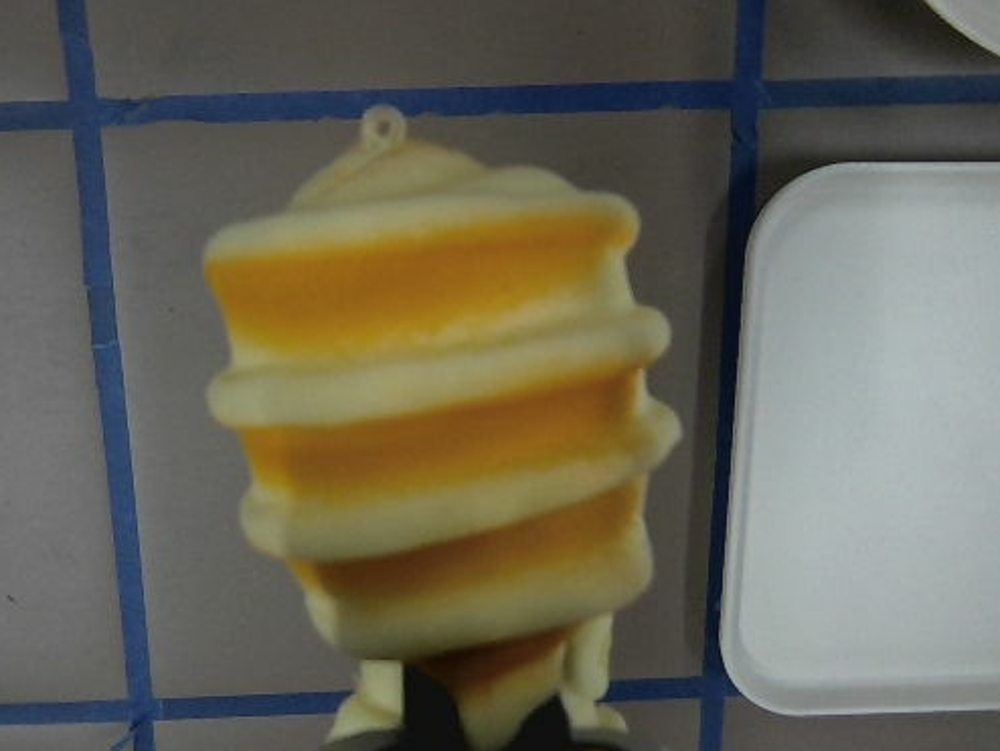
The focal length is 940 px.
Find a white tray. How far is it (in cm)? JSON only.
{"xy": [887, 573], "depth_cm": 38.4}
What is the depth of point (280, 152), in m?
0.34
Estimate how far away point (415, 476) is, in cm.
11.9
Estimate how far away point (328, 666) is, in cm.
39.0
